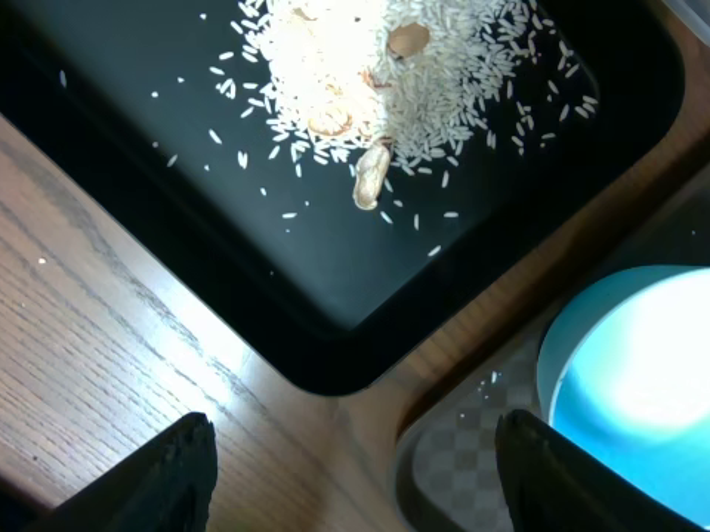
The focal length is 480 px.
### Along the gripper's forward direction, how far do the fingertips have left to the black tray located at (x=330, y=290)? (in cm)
12.6cm

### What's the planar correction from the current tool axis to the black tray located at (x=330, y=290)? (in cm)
1.0cm to the left, 3.7cm down

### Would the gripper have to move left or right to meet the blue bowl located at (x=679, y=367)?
right

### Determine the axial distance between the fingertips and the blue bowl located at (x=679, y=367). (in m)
0.117m

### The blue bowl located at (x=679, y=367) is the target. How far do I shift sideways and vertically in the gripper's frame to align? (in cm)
16.0cm to the right, 7.4cm down

